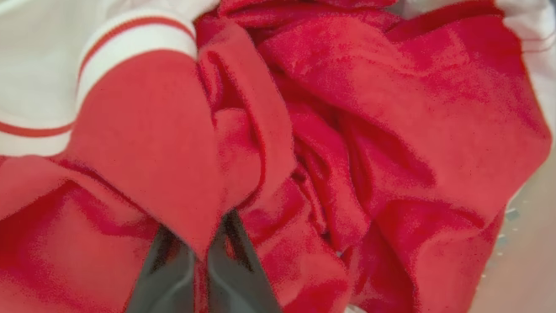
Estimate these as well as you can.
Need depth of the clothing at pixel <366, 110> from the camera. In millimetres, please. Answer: 145 mm
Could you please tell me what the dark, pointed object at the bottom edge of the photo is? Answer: Gripper fingers
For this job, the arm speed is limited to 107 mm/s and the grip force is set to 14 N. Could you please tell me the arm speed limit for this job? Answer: The arm speed limit is 107 mm/s.
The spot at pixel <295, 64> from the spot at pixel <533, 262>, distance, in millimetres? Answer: 125 mm
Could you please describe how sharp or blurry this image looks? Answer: Soft and slightly blurry
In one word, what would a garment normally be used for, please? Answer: Wearing
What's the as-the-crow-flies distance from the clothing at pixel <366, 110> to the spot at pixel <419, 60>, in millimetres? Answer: 38 mm
